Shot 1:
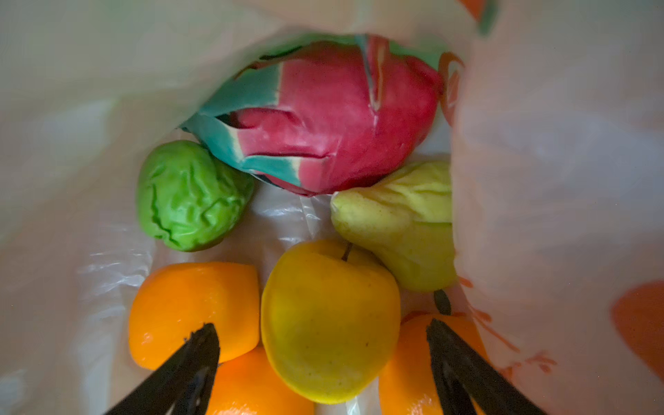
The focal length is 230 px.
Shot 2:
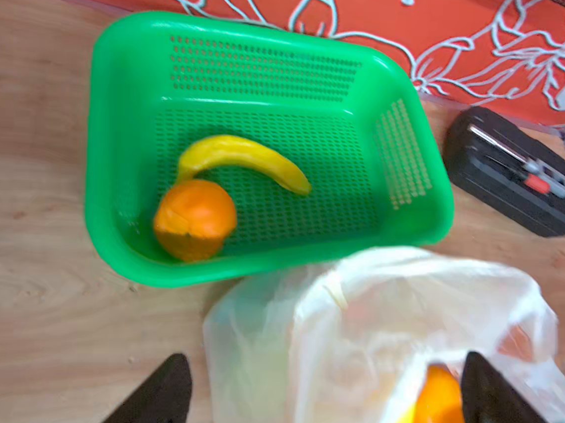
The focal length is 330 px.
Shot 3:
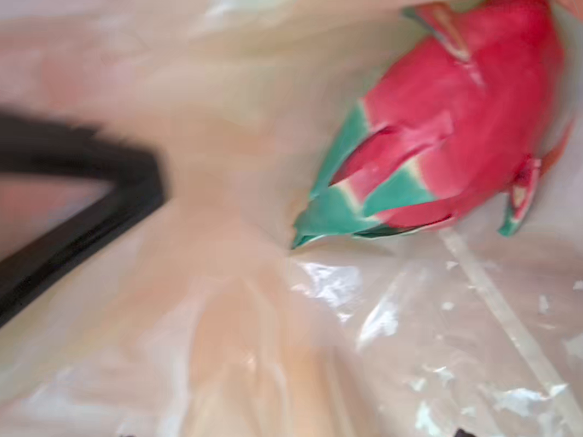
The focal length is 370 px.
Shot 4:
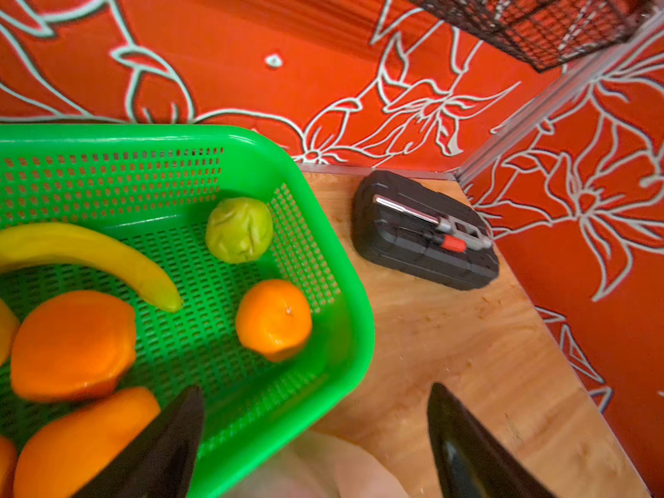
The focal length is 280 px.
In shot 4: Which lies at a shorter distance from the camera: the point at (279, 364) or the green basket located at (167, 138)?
the green basket located at (167, 138)
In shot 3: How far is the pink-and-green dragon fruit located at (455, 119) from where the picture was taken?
15.2 cm
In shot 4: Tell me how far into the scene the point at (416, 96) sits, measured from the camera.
46.4 cm
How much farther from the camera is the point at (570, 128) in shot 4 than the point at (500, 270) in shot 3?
40.0 cm
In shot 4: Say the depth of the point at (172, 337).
25.4 cm
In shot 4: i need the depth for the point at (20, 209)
21.2 cm
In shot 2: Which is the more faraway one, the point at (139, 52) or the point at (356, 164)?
the point at (356, 164)
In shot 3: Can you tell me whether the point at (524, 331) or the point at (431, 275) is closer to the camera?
the point at (524, 331)
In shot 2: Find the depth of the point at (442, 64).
55.7 cm
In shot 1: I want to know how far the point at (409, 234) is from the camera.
11.4 cm
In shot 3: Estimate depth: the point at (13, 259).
9.5 cm
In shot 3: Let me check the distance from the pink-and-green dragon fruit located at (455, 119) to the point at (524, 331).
10.0 cm
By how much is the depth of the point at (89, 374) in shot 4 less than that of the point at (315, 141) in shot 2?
29.2 cm
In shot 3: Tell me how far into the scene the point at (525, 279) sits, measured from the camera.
17.7 cm
